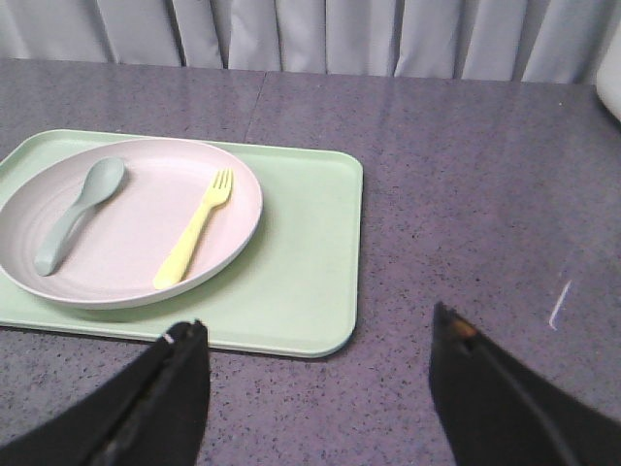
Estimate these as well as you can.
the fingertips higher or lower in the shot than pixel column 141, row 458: higher
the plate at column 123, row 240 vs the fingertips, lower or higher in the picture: higher
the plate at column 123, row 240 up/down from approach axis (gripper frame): down by 97 mm
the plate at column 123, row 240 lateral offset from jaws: left by 171 mm
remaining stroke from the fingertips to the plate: 300 mm
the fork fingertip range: 297 mm
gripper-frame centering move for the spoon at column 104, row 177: left by 214 mm, down by 59 mm
